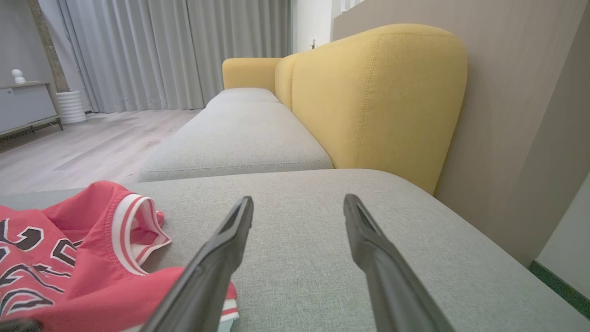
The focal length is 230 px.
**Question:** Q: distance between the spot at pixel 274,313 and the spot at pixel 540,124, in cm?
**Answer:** 62.5

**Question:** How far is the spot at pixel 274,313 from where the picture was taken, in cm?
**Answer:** 20.1

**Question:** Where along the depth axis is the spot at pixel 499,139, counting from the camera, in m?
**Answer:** 0.527

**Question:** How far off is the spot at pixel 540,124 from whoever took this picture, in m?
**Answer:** 0.443

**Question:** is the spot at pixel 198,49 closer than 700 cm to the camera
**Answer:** yes

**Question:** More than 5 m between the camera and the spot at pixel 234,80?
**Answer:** no

